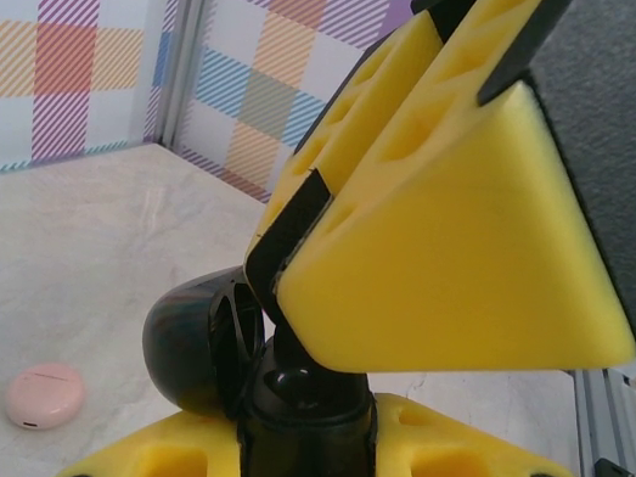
[request] Depth estimate for the surface at (x=50, y=411), please.
[reply] Around 314 mm
[request] Of the surface at (x=195, y=447) and the surface at (x=151, y=278), which sits deeper in the scene?
[reply] The surface at (x=151, y=278)
[request] Quick one: depth of the surface at (x=129, y=99)?
[reply] Around 741 mm
[request] Find out if the surface at (x=355, y=206) is farther than 30 mm from the camera
(Y/N)
[reply] Y
